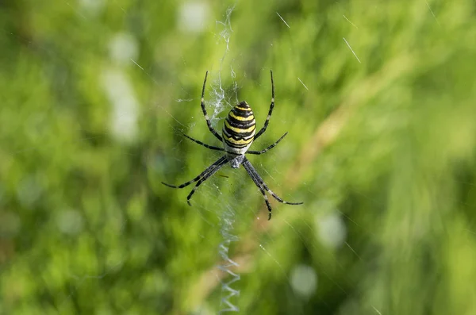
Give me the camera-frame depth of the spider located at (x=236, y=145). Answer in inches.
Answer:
7.7 in
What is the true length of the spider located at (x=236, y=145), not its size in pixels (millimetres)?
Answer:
39 mm
